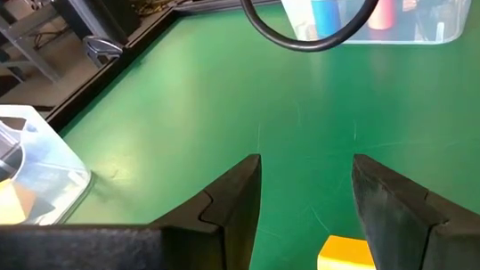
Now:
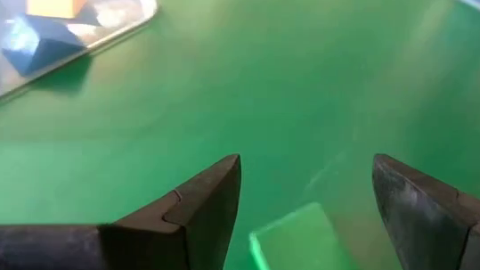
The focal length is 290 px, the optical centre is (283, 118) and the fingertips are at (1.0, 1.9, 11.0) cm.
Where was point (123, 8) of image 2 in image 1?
[67, 187]
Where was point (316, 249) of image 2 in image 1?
out of view
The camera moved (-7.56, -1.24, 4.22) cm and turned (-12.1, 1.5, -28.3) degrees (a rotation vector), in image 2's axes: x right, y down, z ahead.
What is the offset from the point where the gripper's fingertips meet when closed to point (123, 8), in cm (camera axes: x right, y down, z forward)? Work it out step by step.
Match in image 1: (67, 187)
Lens distortion: small
With the camera's turn undone = (67, 187) rotated by (12.1, -1.5, 28.3) degrees = (61, 13)
Shift in x = 61 - 123 = -62 px
Pixels from centre = 61 - 283 = -222 px
Depth = (focal length · move right - pixels from centre · move ahead) / shift = (290 · (-7.56) - (-222) · 4.22) / (-62) = (-2192.4 - (-936.84)) / (-62) = -1255.56 / (-62) = 20.3 cm
Right of the camera ≈ -11.4 cm
Down from the camera ≈ -7.8 cm
From the fingertips = (right, down, depth) - fingertips = (-11.4, -7.8, 20.3) - (1.0, 1.9, 11.0) = (-12.4, -9.7, 9.3) cm
Between the fingers? no
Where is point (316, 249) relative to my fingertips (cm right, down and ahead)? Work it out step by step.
Match in image 1: out of view, so can't triangulate
Estimated depth ≈ 10.5 cm
Right of the camera = (x - centre x) · depth / focal length = (316 - 283) · 10.5 / 290 = 1.2 cm
Down from the camera = (y - centre y) · depth / focal length = (249 - 118) · 10.5 / 290 = 4.7 cm
From the fingertips = (right, down, depth) - fingertips = (1.2, 4.7, 10.5) - (1.0, 1.9, 11.0) = (0.2, 2.8, -0.5) cm
Between the fingers? no
